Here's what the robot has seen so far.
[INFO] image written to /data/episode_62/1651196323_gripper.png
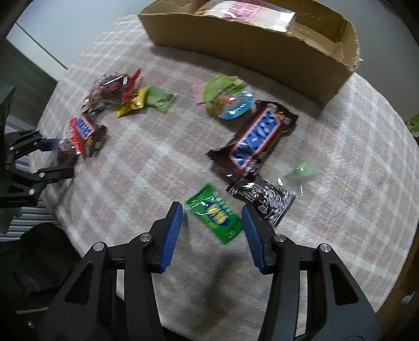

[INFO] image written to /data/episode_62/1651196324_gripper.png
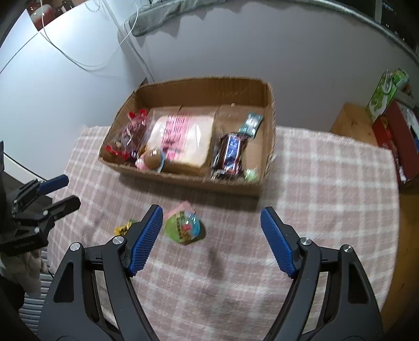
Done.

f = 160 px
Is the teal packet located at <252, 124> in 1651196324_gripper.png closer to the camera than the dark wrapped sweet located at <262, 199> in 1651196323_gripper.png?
No
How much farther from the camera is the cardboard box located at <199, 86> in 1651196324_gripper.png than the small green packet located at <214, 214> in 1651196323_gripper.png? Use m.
0.133
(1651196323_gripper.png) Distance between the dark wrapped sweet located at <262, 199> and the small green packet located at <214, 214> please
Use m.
0.038
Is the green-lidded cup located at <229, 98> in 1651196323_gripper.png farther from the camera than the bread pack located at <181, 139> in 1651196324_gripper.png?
No
